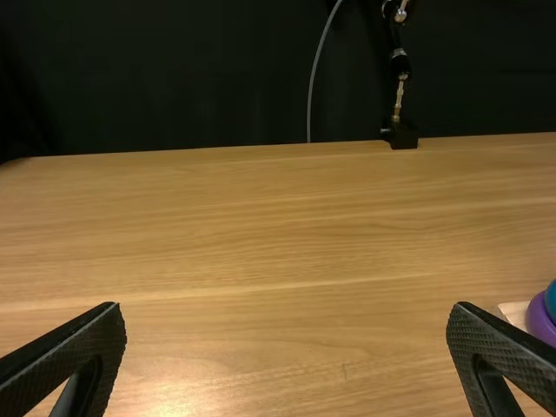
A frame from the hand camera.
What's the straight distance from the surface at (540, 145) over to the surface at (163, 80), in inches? 27.1 inches
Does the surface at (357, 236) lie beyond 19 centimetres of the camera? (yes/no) yes
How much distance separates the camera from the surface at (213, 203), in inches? 17.4 inches
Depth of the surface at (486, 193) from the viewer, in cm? 45.5 centimetres
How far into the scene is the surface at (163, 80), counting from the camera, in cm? 62.3 centimetres
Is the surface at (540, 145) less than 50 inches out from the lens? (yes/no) yes
